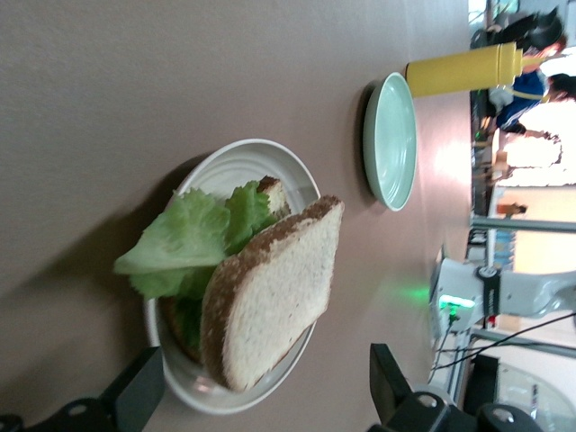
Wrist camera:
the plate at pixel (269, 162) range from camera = 0.285m
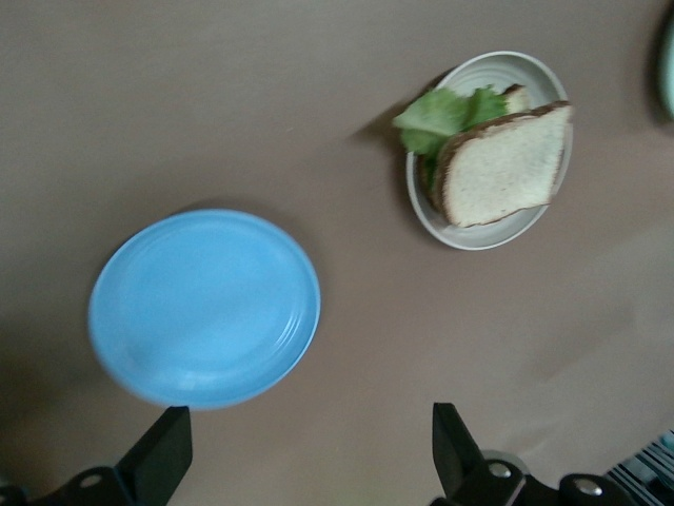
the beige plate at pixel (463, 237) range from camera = 0.454m
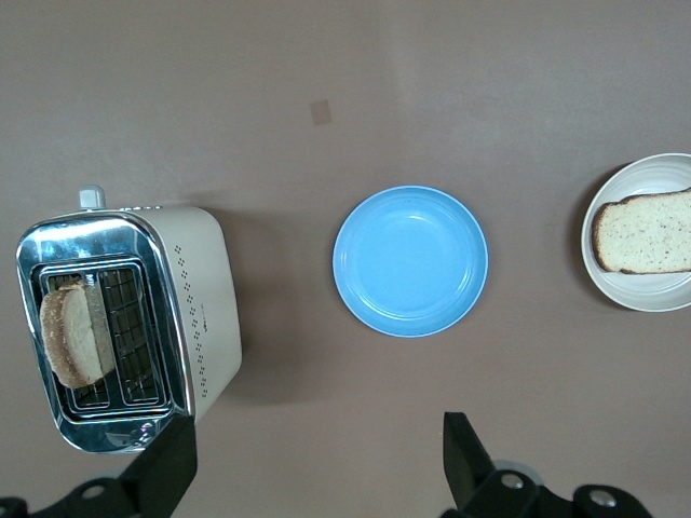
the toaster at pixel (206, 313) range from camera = 0.469m
